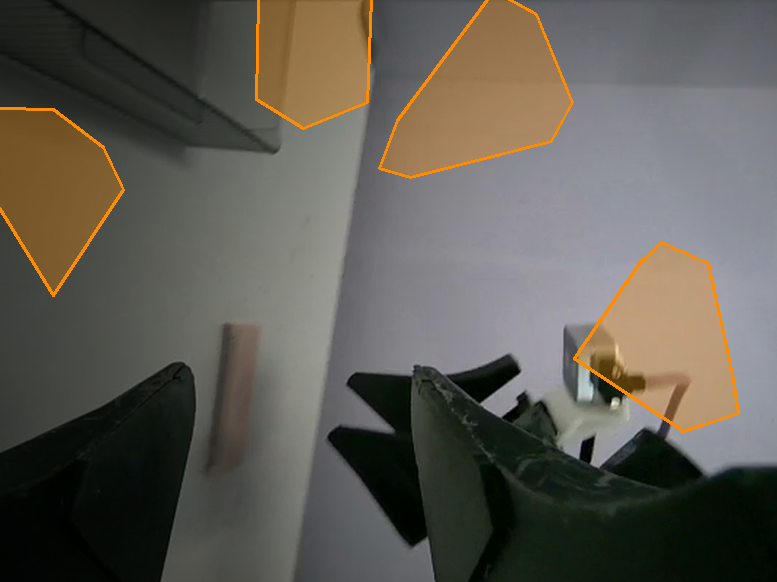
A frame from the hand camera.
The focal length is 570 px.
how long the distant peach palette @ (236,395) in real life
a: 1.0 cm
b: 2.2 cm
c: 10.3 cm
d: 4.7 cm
c

